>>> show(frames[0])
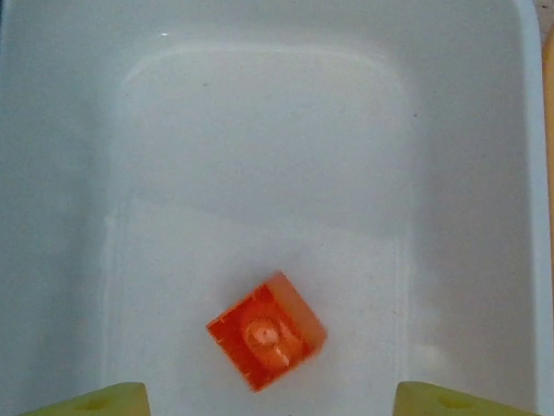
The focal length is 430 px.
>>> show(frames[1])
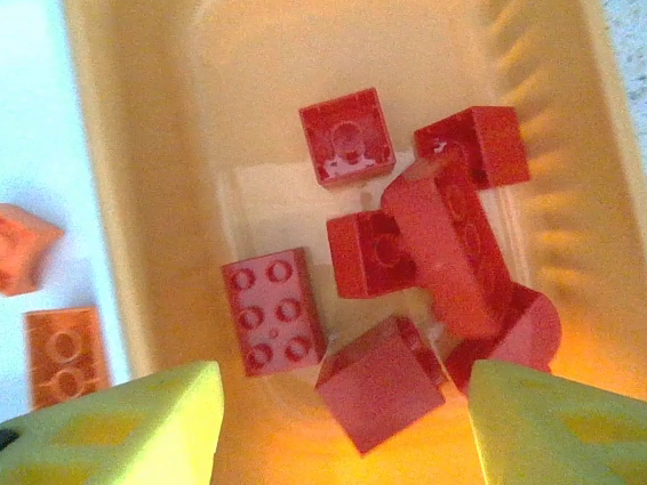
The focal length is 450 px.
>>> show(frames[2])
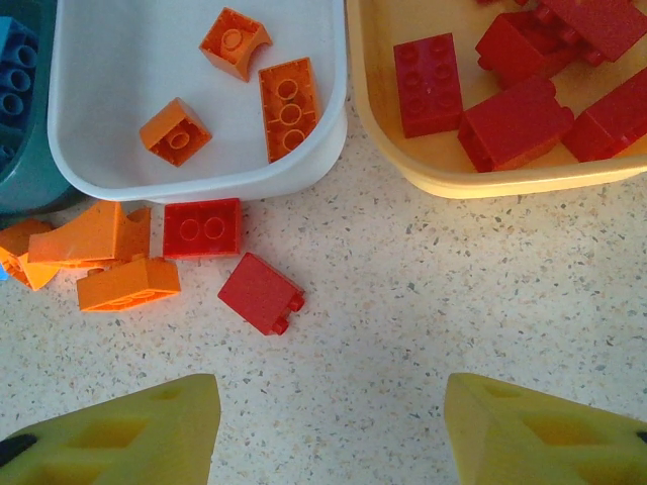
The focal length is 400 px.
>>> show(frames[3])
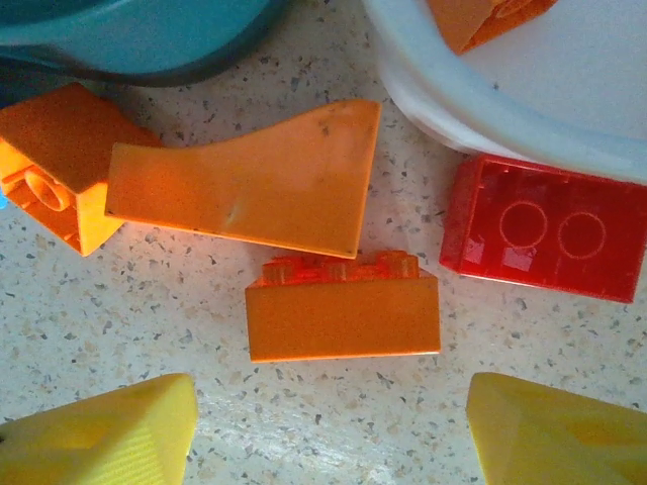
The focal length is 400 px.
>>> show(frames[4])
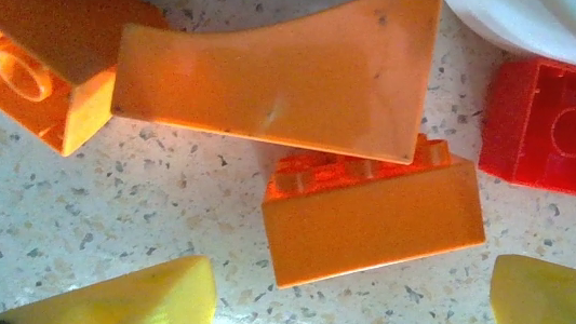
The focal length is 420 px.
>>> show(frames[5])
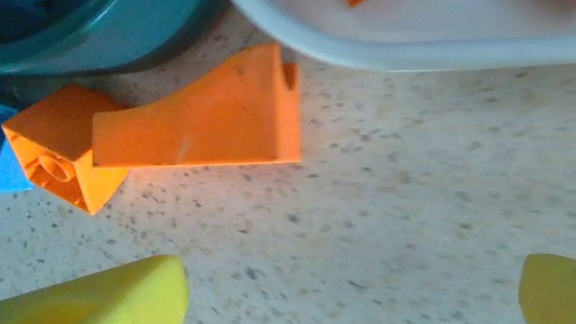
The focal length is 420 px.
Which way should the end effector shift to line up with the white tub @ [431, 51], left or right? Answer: right
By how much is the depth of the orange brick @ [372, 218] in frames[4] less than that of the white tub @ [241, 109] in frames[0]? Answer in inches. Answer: 3.7
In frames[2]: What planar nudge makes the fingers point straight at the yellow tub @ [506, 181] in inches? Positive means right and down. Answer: [2.7, -1.1]
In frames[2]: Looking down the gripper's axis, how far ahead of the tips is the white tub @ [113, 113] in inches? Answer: 7.5
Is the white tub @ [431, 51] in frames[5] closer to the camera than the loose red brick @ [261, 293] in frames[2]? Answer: Yep.
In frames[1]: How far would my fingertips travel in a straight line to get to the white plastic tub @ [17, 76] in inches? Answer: 8.7
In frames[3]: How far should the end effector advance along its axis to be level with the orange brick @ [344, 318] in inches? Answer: 0.5
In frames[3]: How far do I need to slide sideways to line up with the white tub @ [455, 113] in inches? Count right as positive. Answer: 0.8
